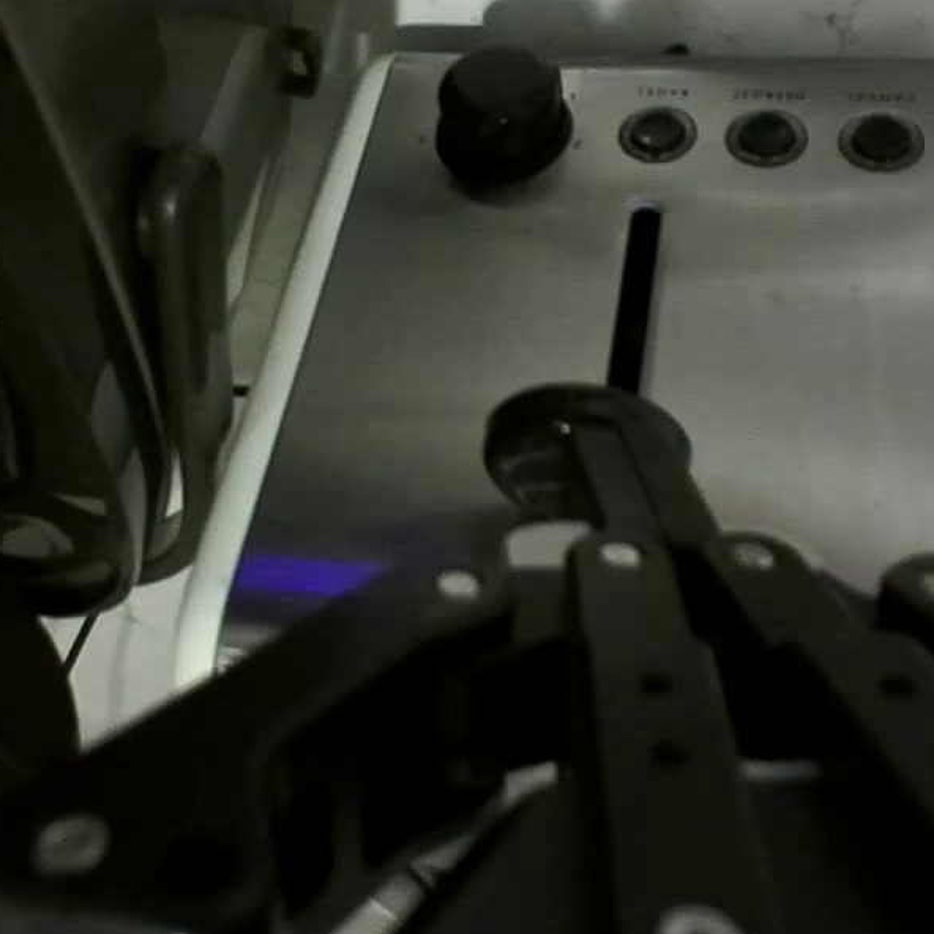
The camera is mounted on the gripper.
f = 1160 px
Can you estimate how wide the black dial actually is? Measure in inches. 1.1 in
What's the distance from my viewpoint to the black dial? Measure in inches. 9.6 in
